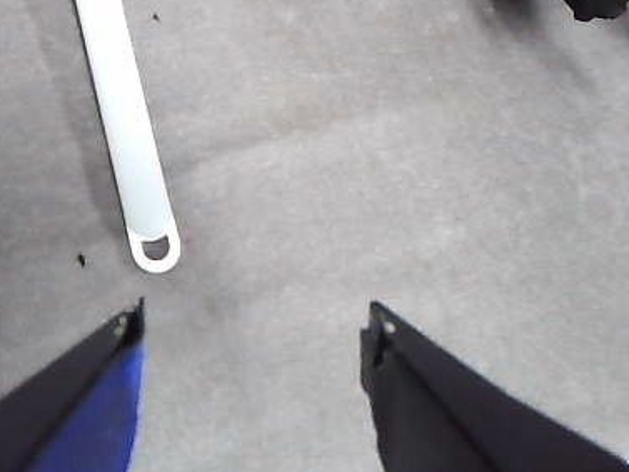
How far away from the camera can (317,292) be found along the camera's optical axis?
315mm

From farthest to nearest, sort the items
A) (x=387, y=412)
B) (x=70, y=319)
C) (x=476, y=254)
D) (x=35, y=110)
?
(x=476, y=254) > (x=35, y=110) > (x=70, y=319) > (x=387, y=412)

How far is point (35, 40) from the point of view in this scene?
31.3 centimetres

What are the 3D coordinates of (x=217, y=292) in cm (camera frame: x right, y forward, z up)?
(-3.8, 30.1, -2.3)

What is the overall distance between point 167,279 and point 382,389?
0.621 feet

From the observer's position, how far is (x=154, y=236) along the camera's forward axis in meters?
0.296

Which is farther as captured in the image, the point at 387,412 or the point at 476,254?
the point at 476,254

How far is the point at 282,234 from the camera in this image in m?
0.319

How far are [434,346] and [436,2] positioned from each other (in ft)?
1.019

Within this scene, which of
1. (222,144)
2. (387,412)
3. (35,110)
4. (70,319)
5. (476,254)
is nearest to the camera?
(387,412)

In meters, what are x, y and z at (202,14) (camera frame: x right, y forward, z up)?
(-0.052, 0.345, 0.104)

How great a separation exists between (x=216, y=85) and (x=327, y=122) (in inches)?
2.11

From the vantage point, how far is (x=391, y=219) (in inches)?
13.28

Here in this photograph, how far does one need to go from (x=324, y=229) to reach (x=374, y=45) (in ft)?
0.338

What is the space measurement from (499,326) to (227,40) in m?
0.175

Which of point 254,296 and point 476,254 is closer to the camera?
point 254,296

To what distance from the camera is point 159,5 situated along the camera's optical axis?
33.9 centimetres

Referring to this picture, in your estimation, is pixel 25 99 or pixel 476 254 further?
pixel 476 254

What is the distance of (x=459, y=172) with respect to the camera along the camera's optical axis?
0.357 m

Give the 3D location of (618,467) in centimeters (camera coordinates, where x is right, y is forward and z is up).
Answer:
(3.0, 7.9, -2.3)

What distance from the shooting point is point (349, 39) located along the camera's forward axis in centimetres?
36.5

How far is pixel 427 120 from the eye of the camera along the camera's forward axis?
0.362 metres

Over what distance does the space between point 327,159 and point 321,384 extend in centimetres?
9.9
